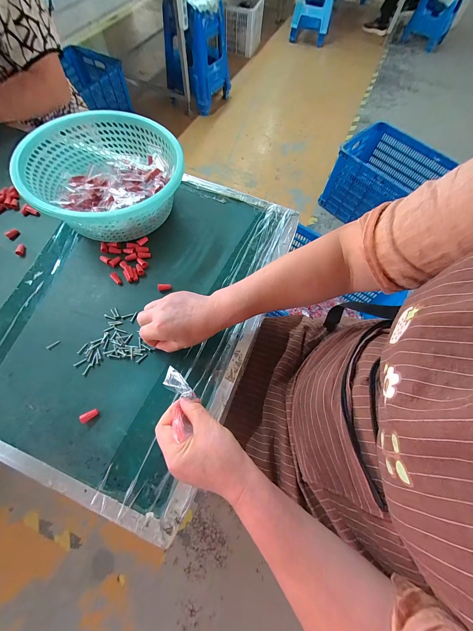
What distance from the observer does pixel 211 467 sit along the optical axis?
24.7 cm

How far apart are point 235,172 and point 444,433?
189.1cm

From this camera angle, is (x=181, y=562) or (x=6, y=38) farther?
(x=181, y=562)

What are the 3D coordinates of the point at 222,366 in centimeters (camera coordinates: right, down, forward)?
(-2.4, 8.1, 38.8)

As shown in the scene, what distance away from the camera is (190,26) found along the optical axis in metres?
1.48

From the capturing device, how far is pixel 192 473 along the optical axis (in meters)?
0.25

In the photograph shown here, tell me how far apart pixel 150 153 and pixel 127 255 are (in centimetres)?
23.4

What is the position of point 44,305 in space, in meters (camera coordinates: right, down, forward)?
(-0.343, -0.018, 0.425)

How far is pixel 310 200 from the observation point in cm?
169.1

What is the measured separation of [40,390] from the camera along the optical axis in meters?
0.36

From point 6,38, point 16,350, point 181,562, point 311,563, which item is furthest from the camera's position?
point 181,562

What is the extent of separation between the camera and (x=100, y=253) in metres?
0.46

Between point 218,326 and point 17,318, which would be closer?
point 218,326

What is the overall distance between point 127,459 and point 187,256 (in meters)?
0.35

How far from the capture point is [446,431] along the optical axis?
0.481 ft

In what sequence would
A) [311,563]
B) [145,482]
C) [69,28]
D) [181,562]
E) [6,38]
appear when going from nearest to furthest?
[311,563]
[145,482]
[6,38]
[181,562]
[69,28]

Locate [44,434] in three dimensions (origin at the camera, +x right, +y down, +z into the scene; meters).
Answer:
(-0.277, 0.170, 0.345)

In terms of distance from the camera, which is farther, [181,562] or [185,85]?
[185,85]

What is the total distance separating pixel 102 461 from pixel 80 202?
43.4 cm

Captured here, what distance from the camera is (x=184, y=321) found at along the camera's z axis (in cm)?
33.4

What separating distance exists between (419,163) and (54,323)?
6.337 feet

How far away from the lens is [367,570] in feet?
0.75

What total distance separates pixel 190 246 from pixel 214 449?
369 millimetres
